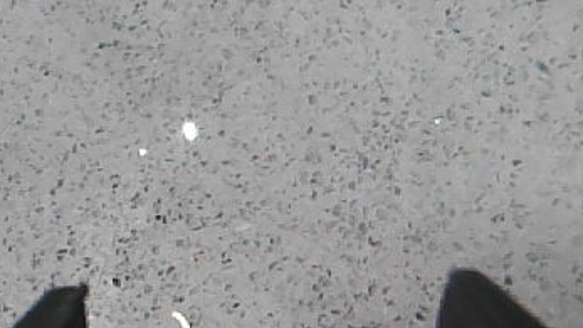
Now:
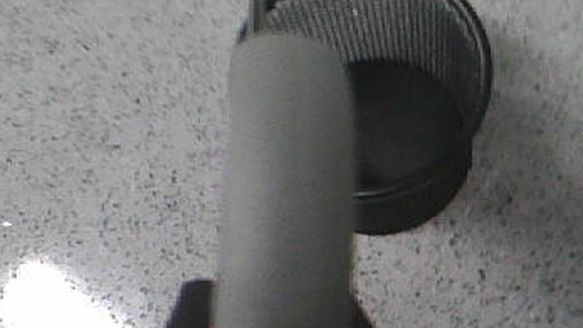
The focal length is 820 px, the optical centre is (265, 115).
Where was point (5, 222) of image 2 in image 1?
out of view
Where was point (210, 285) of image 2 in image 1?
on the gripper
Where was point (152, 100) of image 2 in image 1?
out of view
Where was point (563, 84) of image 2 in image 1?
out of view
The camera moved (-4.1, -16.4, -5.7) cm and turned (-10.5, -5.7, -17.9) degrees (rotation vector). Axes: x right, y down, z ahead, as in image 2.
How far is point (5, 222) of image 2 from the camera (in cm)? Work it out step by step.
Same point in image 1: out of view, so can't triangulate
Depth ≈ 39.3 cm
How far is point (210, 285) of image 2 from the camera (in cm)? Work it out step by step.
Same point in image 1: it moves with the camera, so can't triangulate
Depth ≈ 11.5 cm
